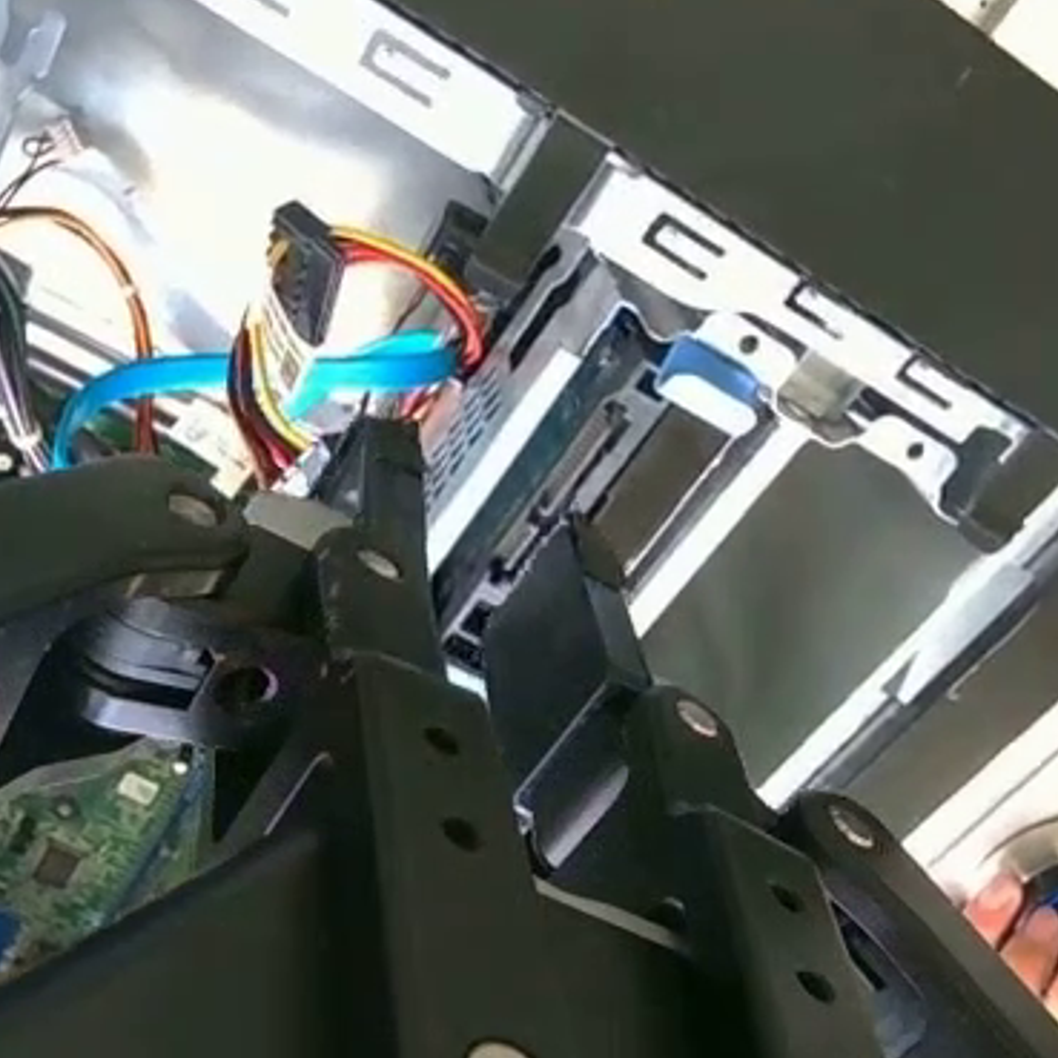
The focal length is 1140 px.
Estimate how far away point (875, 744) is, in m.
0.207
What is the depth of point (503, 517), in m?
0.215
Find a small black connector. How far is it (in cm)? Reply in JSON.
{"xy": [305, 282], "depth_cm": 20.6}
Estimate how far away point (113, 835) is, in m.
0.435
